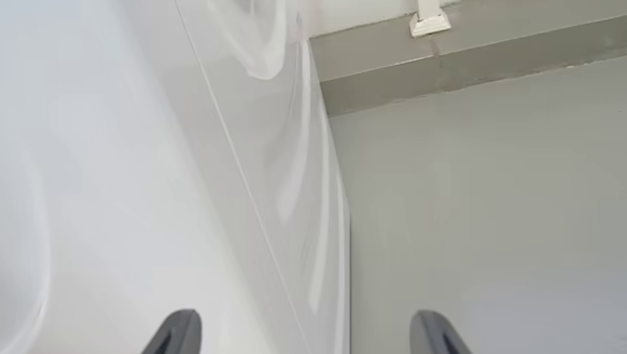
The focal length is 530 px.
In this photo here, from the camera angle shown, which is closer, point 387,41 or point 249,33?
point 249,33

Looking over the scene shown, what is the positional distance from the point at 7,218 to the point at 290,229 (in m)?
0.18

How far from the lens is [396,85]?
3.134 feet

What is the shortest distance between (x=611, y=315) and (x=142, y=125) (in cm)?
49.7

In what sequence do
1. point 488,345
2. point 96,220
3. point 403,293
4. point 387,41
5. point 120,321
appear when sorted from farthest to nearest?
point 387,41 > point 403,293 > point 488,345 > point 120,321 > point 96,220

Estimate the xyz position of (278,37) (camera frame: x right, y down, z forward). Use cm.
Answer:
(-2.8, -11.1, 44.2)

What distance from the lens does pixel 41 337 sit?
30.0cm

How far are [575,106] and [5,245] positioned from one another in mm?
789

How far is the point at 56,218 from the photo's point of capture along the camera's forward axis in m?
0.25

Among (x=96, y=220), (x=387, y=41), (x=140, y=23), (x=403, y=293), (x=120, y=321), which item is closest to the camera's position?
(x=140, y=23)

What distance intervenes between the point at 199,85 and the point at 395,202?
53.3cm

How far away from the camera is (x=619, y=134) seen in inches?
29.18

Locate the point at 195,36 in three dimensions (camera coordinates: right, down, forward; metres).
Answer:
(-0.055, -0.065, 0.254)

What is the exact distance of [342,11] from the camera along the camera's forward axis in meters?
1.06

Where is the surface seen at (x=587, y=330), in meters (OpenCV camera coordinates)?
(0.267, 0.150, 0.510)

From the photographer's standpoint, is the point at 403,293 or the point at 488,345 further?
the point at 403,293

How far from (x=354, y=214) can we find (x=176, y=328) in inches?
26.20

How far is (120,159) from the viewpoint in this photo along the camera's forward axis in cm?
22.8

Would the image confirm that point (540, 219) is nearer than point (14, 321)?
No

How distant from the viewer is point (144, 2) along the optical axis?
208 millimetres

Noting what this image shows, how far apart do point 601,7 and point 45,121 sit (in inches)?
37.21

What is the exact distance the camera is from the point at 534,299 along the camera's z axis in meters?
0.56

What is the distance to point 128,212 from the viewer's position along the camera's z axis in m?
0.24
